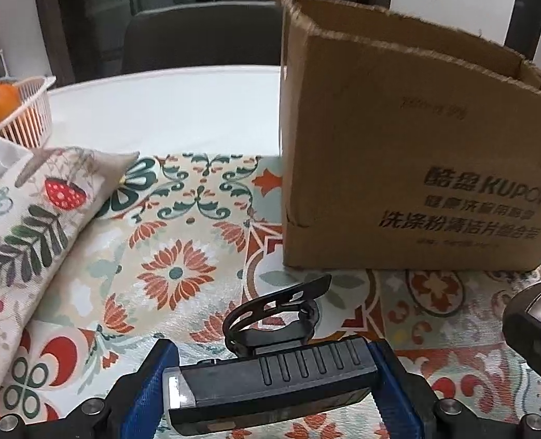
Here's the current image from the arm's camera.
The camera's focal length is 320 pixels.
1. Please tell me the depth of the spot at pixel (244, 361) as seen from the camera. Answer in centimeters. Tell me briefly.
It's 9.0cm away.
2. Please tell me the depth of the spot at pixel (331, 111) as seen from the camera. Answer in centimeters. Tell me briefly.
It's 12.6cm away.
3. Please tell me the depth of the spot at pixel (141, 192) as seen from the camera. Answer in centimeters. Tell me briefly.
It's 26.9cm away.
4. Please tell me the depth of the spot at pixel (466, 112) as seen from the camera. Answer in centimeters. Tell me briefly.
It's 11.8cm away.
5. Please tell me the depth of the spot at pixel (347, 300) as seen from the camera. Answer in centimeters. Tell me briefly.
It's 19.5cm away.
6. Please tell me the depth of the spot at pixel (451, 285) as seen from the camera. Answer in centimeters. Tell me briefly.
It's 20.4cm away.
